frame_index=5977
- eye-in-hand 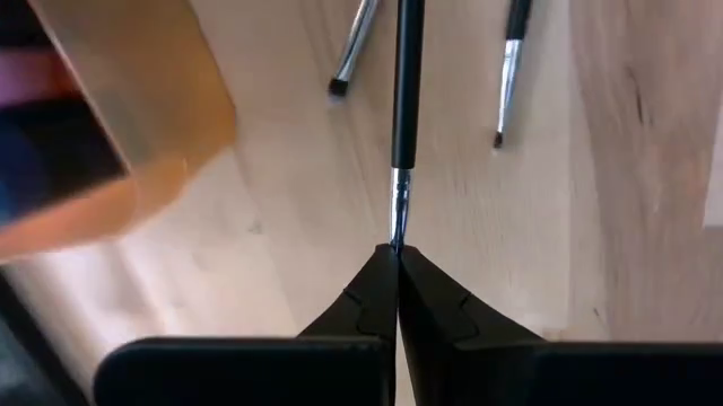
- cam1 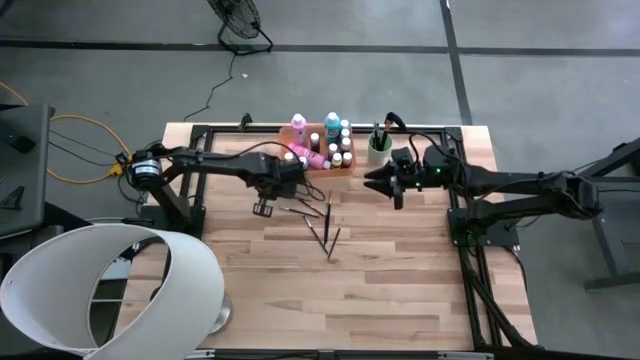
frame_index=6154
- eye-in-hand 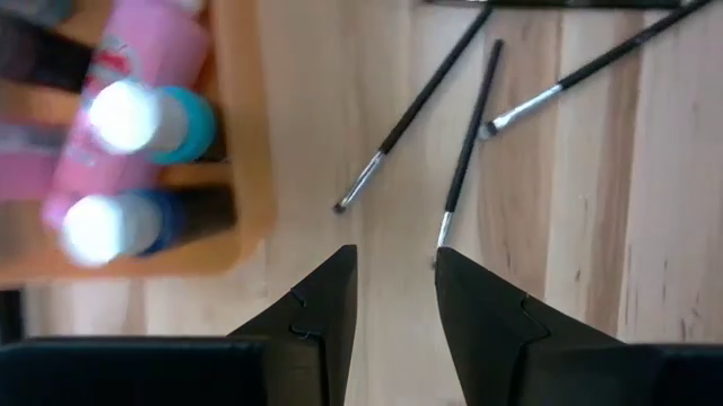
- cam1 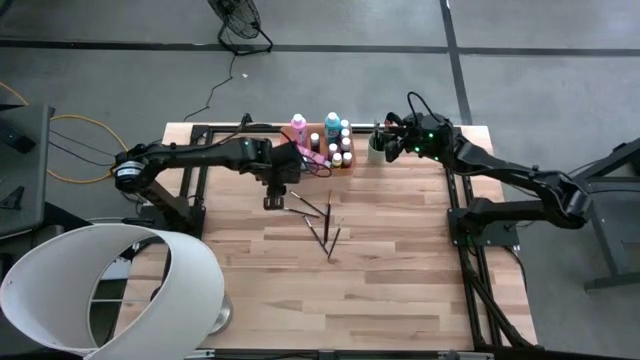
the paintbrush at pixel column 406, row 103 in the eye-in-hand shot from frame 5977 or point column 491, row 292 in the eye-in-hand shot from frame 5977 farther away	point column 491, row 292 in the eye-in-hand shot from frame 5977
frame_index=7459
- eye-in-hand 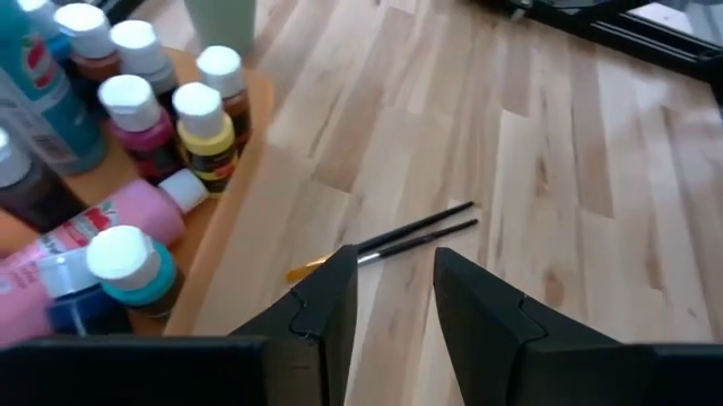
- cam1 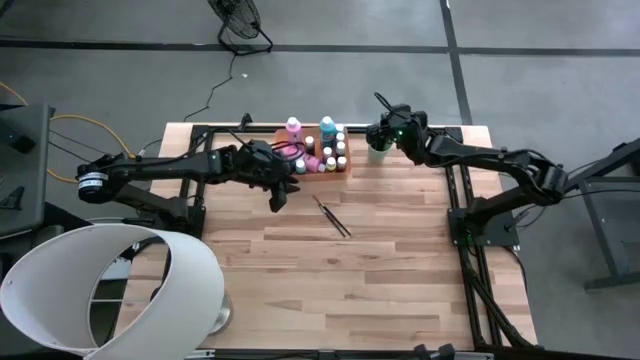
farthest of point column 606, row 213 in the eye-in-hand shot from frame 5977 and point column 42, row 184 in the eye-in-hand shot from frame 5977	point column 606, row 213 in the eye-in-hand shot from frame 5977
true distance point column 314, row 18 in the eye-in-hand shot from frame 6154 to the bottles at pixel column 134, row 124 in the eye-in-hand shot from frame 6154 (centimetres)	13
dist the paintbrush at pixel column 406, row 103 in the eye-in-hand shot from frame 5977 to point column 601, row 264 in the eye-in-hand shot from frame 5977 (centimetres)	11
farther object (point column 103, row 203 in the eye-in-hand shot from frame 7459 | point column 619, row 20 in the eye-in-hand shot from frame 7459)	point column 619, row 20 in the eye-in-hand shot from frame 7459
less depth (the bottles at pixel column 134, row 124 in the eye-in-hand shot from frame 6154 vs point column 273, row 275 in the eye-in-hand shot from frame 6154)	bottles at pixel column 134, row 124 in the eye-in-hand shot from frame 6154
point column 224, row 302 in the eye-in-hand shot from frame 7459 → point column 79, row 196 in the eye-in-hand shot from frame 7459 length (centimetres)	14
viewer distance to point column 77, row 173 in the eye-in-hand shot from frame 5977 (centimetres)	11
